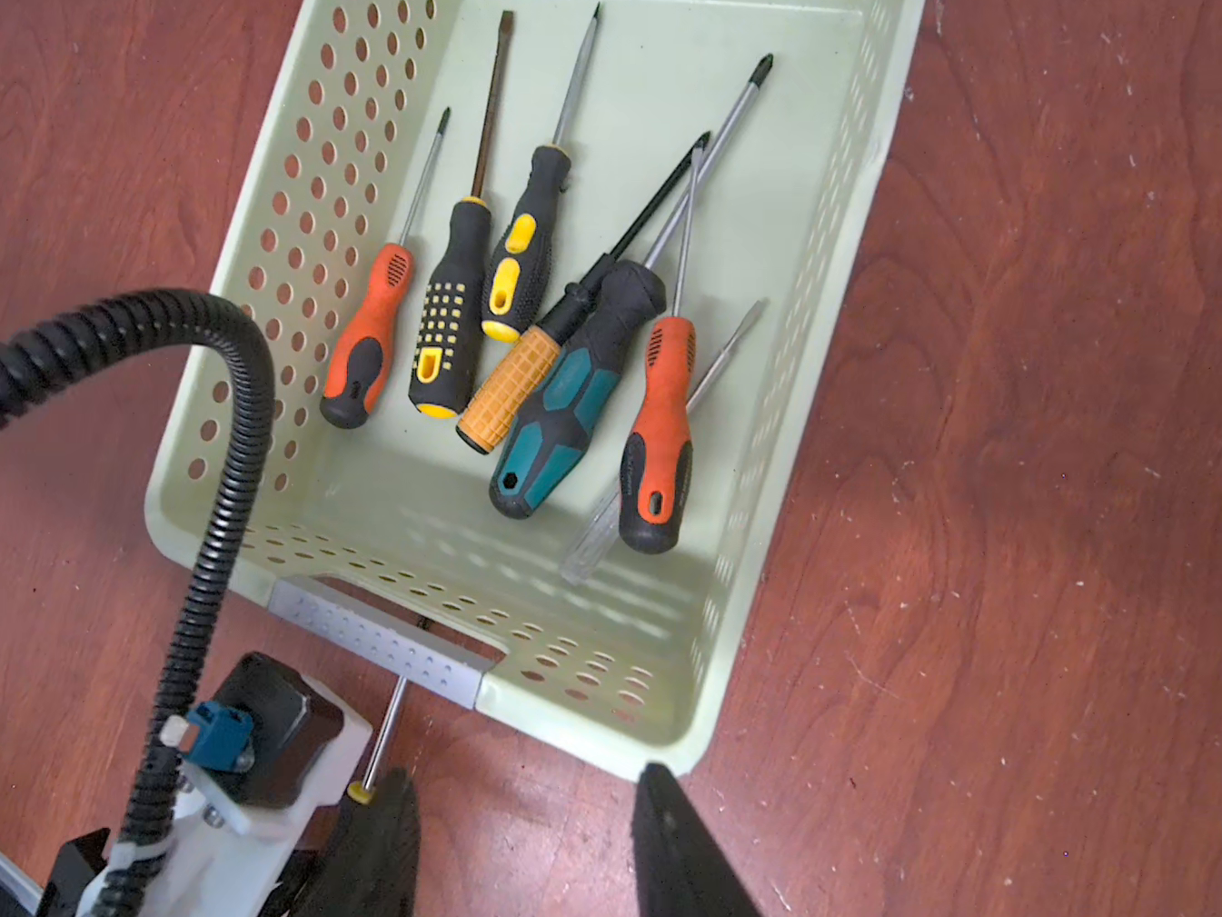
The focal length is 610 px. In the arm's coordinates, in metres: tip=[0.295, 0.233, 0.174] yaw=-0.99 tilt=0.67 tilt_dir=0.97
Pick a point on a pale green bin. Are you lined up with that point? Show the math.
Pale green bin: at (611, 674)
Where the gripper would land if it went straight down: (635, 649)
Gap right in the picture ≈ -0.006 m
Gap up in the picture ≈ -0.004 m
Picture right, in the arm's axes = (cos(yaw), sin(yaw)) = (cos(-0.99), sin(-0.99)) = (0.549, -0.836)
Picture up, in the arm's axes = (-sin(yaw), cos(yaw)) = (0.836, 0.549)
Move = gap right · picture right + gap up · picture up = -0.006 · (0.549, -0.836) + (-0.004) · (0.836, 0.549) = (-0.007, 0.003) m
Goal = tip + move = (0.295, 0.233) + (-0.007, 0.003) = (0.288, 0.236) m
Length of the move = √((-0.007)² + 0.003²) = 0.008 m
Lined up (within 0.02 m)? 0.008 < 0.02, so yes
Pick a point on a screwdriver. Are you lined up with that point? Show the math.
Screwdriver: at (447, 348)
Where the gripper would land if it went straight down: (635, 649)
Gap right in the picture ≈ -0.079 m
Gap up in the picture ≈ 0.117 m
Picture right, in the arm's axes = (cos(yaw), sin(yaw)) = (cos(-0.99), sin(-0.99)) = (0.549, -0.836)
Picture up, in the arm's axes = (-sin(yaw), cos(yaw)) = (0.836, 0.549)
Move = gap right · picture right + gap up · picture up = -0.079 · (0.549, -0.836) + 0.117 · (0.836, 0.549) = (0.054, 0.130) m
Goal = tip + move = (0.295, 0.233) + (0.054, 0.130) = (0.349, 0.363) m
Length of the move = √(0.054² + 0.130²) = 0.141 m
Lined up (within 0.02 m)? 0.141 ≥ 0.02, so no
